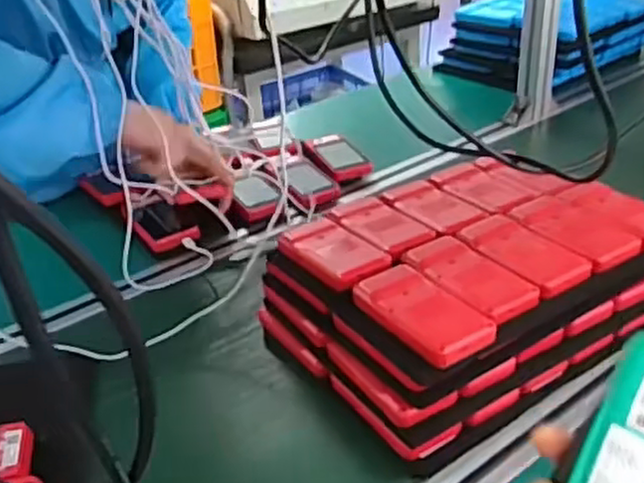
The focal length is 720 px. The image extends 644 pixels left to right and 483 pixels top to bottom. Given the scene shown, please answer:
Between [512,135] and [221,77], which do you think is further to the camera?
[221,77]

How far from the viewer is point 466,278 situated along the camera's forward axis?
634 millimetres

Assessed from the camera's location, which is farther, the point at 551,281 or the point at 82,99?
the point at 82,99

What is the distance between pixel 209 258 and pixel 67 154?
7.88 inches

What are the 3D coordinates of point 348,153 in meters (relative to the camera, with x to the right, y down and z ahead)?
(0.040, -0.134, 1.095)

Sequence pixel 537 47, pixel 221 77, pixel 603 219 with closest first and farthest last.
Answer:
1. pixel 603 219
2. pixel 537 47
3. pixel 221 77

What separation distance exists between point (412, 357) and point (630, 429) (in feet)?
0.854

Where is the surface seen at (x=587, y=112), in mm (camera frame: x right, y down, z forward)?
(496, -240, 1337)

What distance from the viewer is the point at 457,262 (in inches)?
25.93

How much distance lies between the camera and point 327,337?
0.661 meters

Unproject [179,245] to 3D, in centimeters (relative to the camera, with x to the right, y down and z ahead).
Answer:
(-18.0, 0.6, 90.7)

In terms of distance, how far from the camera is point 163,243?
0.906 m

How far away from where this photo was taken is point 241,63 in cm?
210.1

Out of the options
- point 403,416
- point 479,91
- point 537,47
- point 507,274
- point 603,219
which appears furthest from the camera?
point 479,91

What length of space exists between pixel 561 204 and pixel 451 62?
0.822m

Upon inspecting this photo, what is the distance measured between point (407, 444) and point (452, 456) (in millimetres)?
56

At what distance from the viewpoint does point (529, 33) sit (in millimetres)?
1191

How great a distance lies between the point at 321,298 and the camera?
67.3 cm

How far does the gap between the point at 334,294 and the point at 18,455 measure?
0.303 metres

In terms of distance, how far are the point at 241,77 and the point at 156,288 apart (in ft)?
4.568

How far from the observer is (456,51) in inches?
58.52

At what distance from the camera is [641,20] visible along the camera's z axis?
1.429m

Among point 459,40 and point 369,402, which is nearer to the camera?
point 369,402
